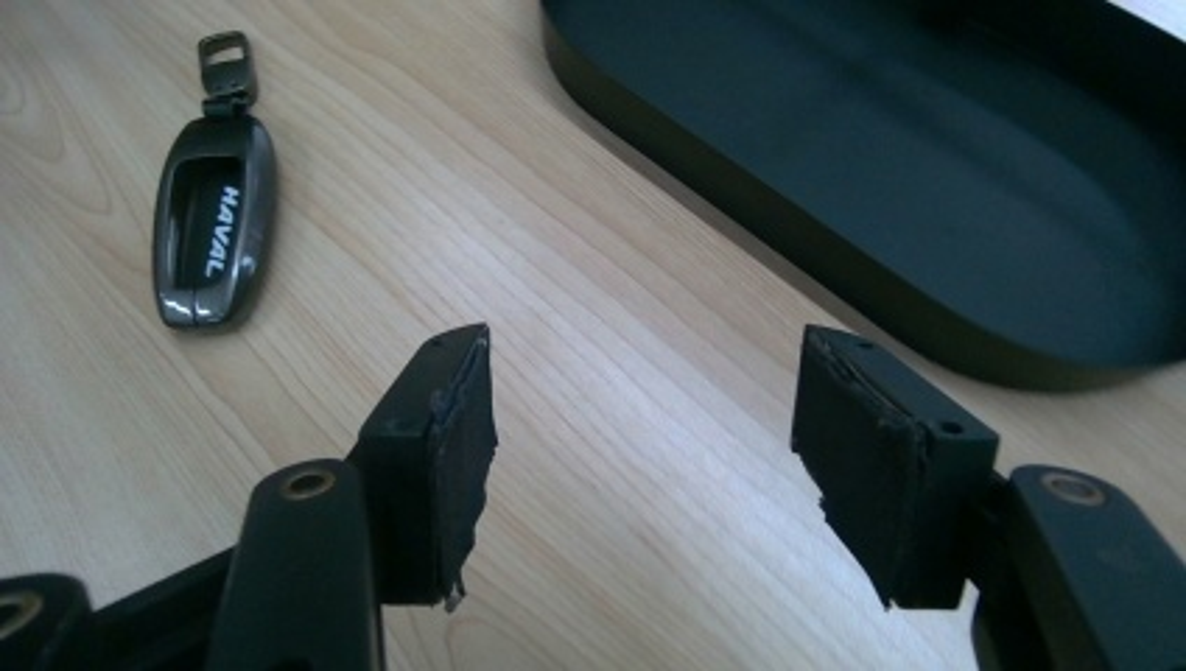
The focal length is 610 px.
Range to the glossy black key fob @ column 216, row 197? The depth is 22.8 centimeters.
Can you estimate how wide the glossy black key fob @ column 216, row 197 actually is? About 4.0 centimeters across.
